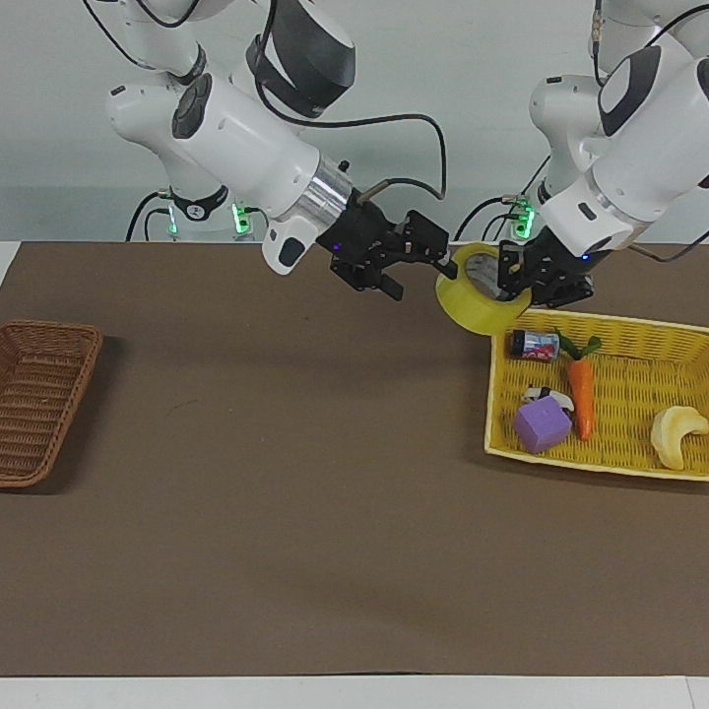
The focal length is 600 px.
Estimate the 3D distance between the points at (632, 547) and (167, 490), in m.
0.697
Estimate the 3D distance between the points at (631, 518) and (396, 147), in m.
1.276
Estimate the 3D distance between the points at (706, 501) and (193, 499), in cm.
78.2
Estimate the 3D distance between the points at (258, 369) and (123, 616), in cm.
43.1
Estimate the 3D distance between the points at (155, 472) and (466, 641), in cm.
52.3
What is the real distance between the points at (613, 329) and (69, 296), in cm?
100.6
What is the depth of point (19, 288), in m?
1.166
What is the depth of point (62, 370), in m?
1.037
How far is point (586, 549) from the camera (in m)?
0.879
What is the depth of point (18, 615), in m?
0.816
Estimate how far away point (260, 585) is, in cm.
84.0
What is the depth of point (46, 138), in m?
1.749
